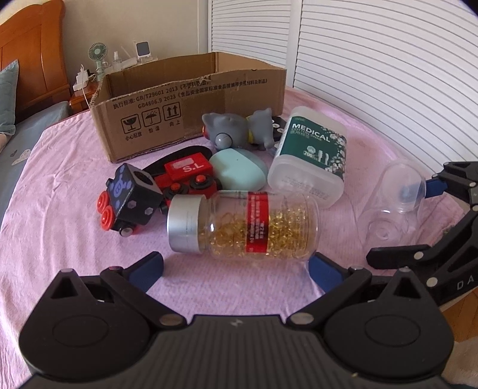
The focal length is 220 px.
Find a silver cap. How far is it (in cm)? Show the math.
Location: (183, 212)
Opposite edges: (182, 252), (187, 194)
Apparent size = √((187 - 182)² + (252 - 194)²) = 58 px
Physical size ≈ 3.7 cm
Depth = focal length · physical size / apparent size = 220 · 3.7 / 58 = 14.0 cm
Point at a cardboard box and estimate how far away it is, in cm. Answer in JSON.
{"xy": [148, 107], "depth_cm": 21.0}
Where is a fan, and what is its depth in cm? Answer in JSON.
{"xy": [98, 50], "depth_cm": 73.4}
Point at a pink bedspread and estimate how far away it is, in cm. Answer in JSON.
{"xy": [52, 231], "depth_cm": 16.1}
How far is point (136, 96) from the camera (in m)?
0.20
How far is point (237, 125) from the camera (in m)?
0.21
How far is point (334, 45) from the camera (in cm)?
46.0
